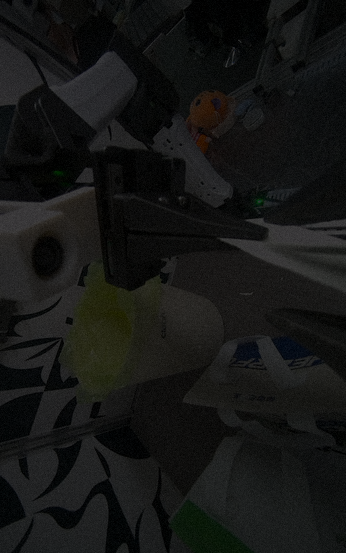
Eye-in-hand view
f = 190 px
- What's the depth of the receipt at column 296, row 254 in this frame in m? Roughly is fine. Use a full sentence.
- The camera is separated from the receipt at column 296, row 254 by 0.10 meters.
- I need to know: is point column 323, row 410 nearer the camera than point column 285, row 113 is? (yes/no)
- Yes
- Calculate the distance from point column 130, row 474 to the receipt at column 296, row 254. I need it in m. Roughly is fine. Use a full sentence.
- Going straight from point column 130, row 474 to the receipt at column 296, row 254 covers 0.77 meters.
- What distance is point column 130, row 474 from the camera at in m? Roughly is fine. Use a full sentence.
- The distance from the camera to point column 130, row 474 is 0.56 meters.
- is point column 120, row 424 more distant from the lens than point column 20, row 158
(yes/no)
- Yes
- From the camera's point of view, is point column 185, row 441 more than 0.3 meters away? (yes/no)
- Yes
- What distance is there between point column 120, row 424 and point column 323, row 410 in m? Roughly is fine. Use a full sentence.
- The direct distance between point column 120, row 424 and point column 323, row 410 works out to 0.76 meters.
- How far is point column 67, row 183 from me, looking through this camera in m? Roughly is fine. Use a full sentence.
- From the lens, point column 67, row 183 is about 0.21 meters away.
